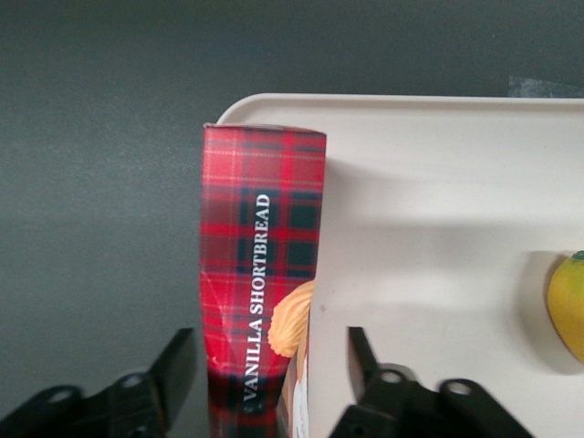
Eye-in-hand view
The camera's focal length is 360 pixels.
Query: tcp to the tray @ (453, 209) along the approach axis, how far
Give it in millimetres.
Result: 66 mm
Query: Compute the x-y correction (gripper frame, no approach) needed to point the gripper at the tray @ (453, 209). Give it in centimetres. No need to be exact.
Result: Right: 11 cm and up: 5 cm
